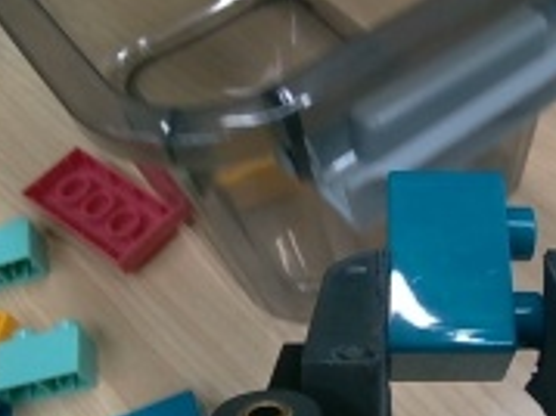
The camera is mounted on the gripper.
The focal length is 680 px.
Taking the surface at x=94, y=277 as the closer one, how much farther is the surface at x=218, y=57 in centimeters?
6.7 centimeters
how far away is the surface at x=427, y=128 from the camera in this shot
In centimeters, please.
16.0 centimeters
From where this photo was taken, how far away is the surface at x=501, y=156 in centimeters?
23.4 centimeters
Does the camera see the surface at x=10, y=411 from a shorter distance than the surface at x=287, y=69? Answer yes or no.
yes
Can you tell how far the surface at x=113, y=110 is from the camera in centimeters?
15.2 centimeters
Estimate, in the real 3D scene, the distance from the surface at x=287, y=69 to the surface at x=427, y=128. In centimeters, please.
19.2 centimeters
How far is the surface at x=94, y=277 to the surface at x=10, y=411 in centimeters?
5.9 centimeters
